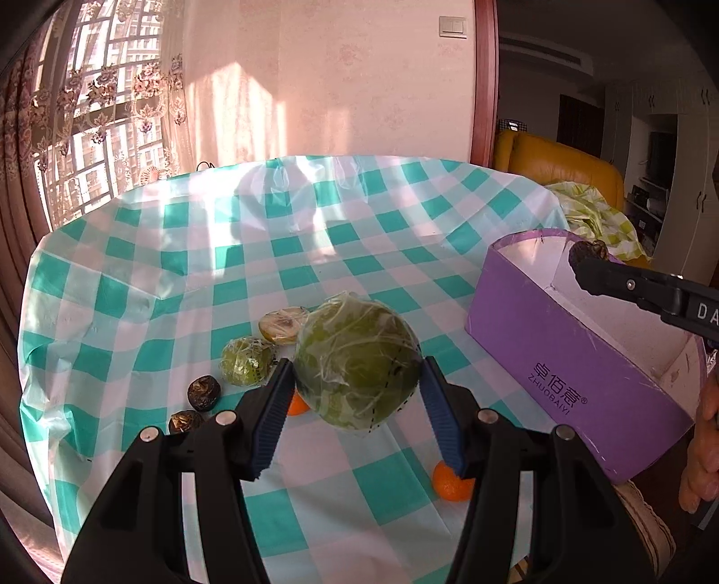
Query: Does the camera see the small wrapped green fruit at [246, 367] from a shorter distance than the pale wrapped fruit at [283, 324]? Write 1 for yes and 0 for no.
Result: 1
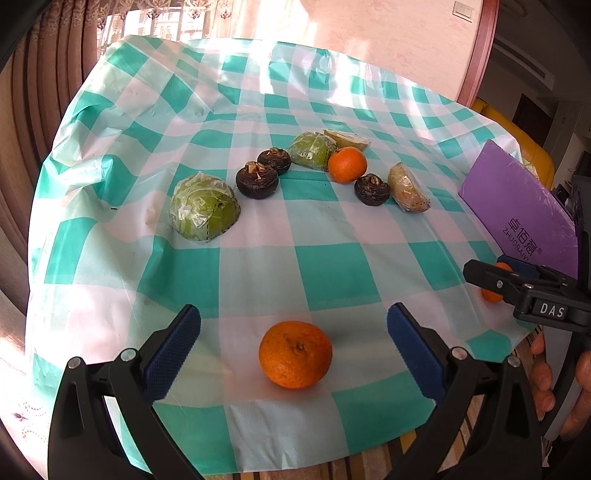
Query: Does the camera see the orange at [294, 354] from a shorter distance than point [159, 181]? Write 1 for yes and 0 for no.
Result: 1
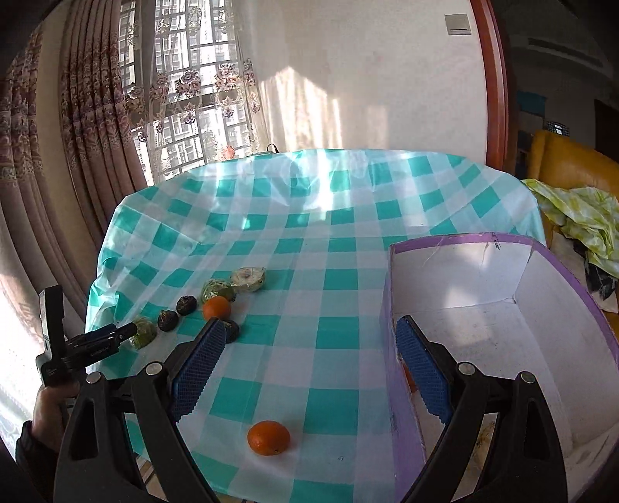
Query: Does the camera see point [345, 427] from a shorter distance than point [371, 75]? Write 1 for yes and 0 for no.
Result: 1
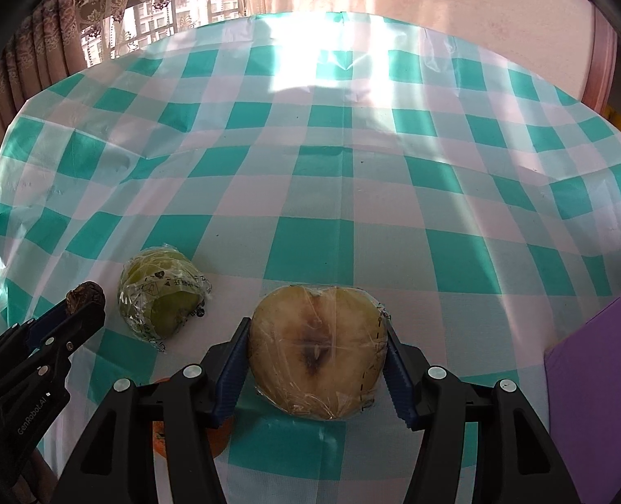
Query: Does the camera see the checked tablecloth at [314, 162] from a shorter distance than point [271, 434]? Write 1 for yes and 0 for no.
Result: 0
